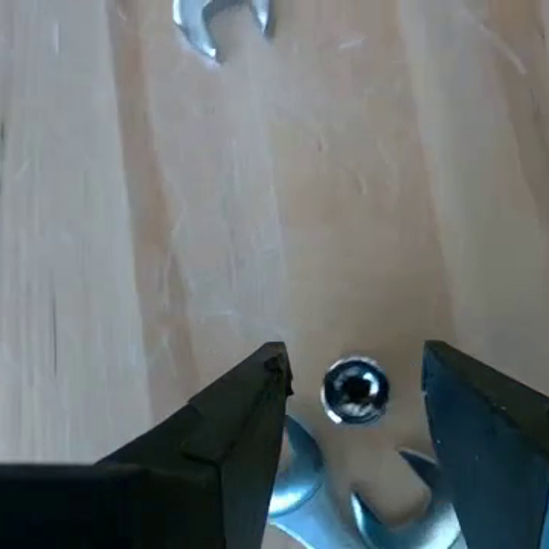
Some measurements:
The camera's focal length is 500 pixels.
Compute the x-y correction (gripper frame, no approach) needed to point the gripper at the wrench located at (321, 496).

The gripper should go 0.009 m to the left and 0.043 m down.

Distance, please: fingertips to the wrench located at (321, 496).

The gap is 0.044 m.

